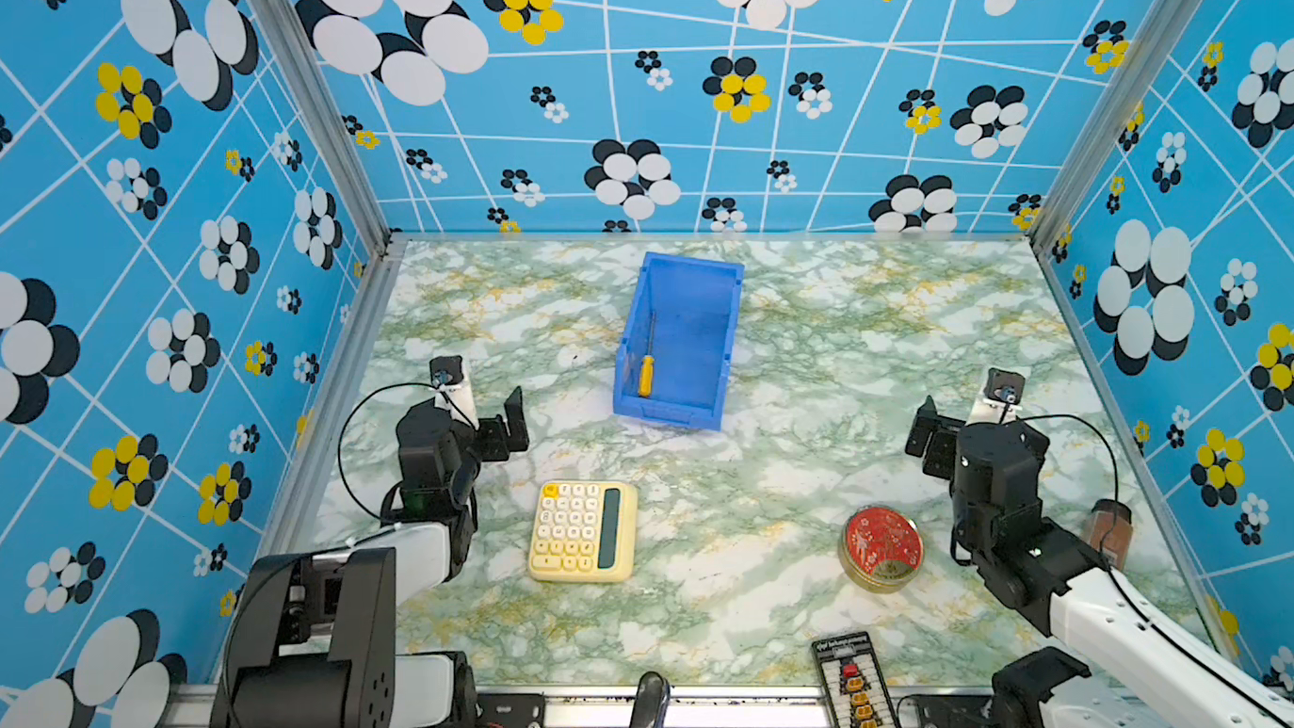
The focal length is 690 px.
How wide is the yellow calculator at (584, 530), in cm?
13.4
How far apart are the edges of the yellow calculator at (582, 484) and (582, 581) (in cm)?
11.8
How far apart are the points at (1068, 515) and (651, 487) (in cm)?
54.6
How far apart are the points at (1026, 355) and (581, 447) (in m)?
0.69
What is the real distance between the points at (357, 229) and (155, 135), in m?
0.47
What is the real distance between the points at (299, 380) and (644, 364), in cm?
51.5
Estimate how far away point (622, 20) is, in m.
0.97
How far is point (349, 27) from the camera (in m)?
0.96
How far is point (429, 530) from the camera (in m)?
0.64
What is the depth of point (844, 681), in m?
0.77
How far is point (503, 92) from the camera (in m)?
1.05
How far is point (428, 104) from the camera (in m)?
1.07
